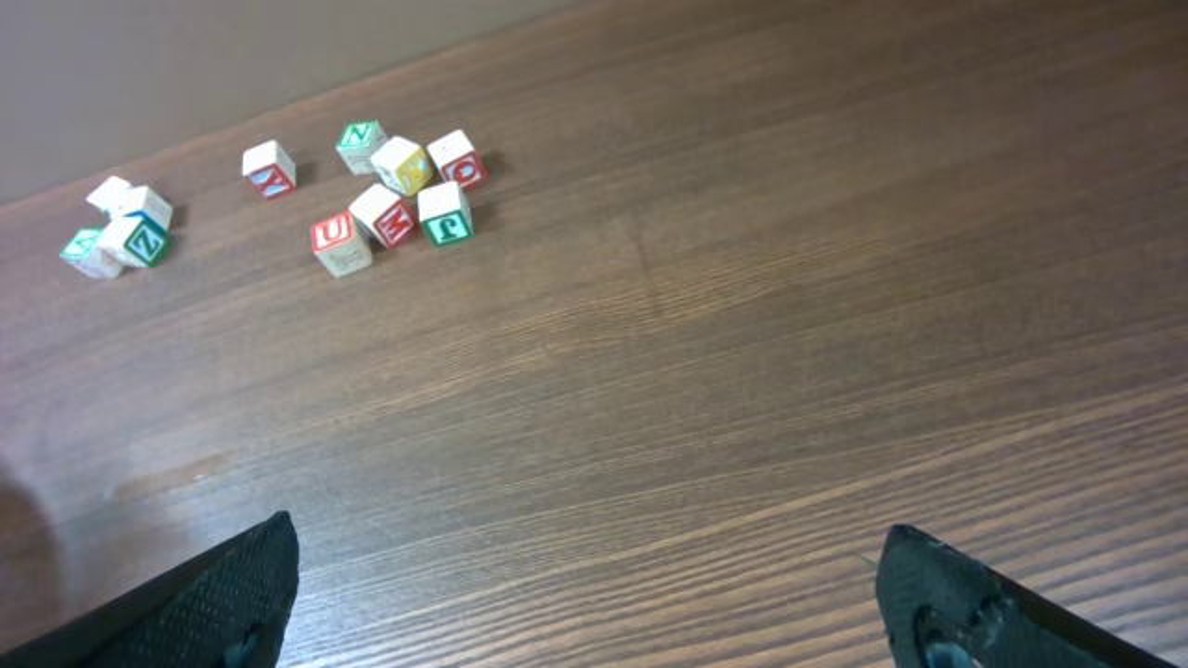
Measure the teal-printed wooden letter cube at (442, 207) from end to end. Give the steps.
Physical span ≈ 4.2 cm
Endpoints: (436, 185), (453, 242)
Apparent span = √((453 - 436)² + (242 - 185)²) = 59 px
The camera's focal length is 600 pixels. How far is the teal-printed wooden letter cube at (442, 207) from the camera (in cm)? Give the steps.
Distance from the camera = focal length × physical span / apparent span = 600 × 4.2 / 59 = 42.7 cm
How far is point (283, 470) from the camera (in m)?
0.367
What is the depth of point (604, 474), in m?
0.325
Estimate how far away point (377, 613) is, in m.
0.309
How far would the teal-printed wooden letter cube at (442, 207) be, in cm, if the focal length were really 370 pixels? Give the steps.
Distance from the camera = focal length × physical span / apparent span = 370 × 4.2 / 59 = 26.3 cm
